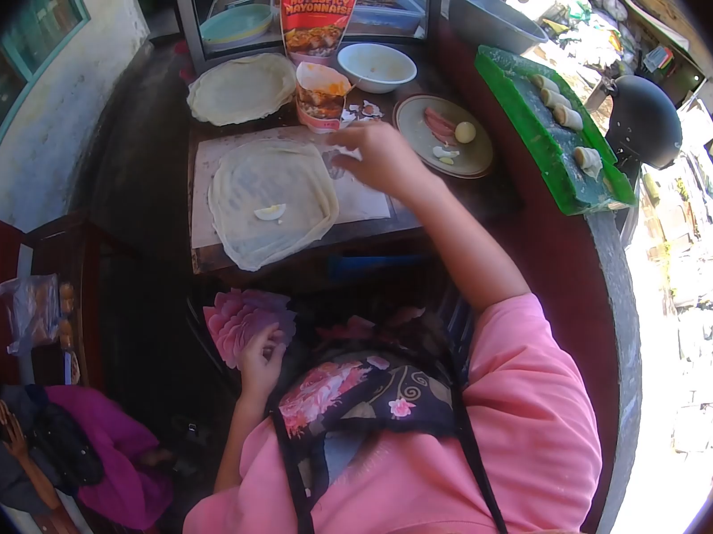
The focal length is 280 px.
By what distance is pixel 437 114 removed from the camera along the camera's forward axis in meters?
0.464

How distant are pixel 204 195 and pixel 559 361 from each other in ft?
1.624

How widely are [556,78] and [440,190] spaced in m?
0.504

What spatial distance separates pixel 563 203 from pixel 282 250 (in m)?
0.400

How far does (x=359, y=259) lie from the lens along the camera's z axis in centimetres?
63.8

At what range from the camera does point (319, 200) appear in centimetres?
38.9

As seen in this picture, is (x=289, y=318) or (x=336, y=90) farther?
(x=289, y=318)

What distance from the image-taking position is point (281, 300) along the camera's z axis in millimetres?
609

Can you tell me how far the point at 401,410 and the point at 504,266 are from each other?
21.3 centimetres

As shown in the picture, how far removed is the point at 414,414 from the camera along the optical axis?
0.724ft

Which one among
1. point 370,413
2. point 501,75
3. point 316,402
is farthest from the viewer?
point 501,75

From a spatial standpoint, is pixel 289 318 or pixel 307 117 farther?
pixel 289 318

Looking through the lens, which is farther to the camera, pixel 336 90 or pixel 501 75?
pixel 336 90

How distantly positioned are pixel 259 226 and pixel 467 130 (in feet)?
1.359

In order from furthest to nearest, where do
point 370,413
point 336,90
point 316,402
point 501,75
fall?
point 336,90
point 501,75
point 316,402
point 370,413

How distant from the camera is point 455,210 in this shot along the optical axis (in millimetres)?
292

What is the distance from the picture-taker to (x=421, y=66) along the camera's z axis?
0.524 metres

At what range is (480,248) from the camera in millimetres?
300

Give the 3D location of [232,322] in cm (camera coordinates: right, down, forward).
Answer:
(-23.6, 10.5, 47.7)

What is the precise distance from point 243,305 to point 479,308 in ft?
1.414

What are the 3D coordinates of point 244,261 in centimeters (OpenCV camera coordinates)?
(-14.9, -0.7, 34.6)

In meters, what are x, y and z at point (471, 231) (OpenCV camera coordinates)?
(0.132, -0.041, 0.295)

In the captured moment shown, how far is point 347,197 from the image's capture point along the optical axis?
0.401 metres
